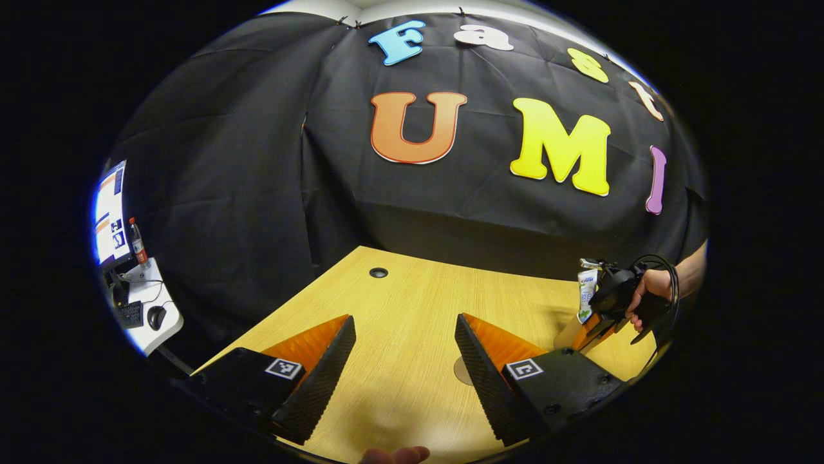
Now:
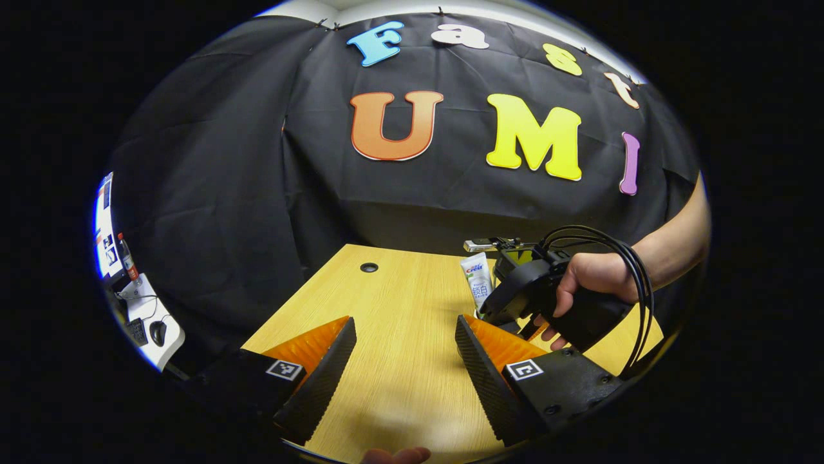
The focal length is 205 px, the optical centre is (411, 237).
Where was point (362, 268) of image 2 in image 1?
[371, 272]
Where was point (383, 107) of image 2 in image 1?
[405, 108]
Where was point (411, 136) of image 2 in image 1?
[432, 139]
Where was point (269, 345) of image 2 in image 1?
[268, 343]
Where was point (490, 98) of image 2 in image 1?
[516, 102]
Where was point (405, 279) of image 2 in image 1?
[414, 286]
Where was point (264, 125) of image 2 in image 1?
[283, 122]
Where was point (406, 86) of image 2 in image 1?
[428, 86]
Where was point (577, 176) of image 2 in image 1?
[604, 191]
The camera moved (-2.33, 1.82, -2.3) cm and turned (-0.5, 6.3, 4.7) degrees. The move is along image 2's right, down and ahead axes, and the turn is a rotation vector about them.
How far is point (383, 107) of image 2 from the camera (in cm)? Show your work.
In image 1: (405, 108)
Lens distortion: too large to triangulate
Estimated depth ≈ 54.8 cm
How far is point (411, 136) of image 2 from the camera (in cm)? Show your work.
In image 1: (432, 139)
Lens distortion: too large to triangulate
Estimated depth ≈ 57.2 cm
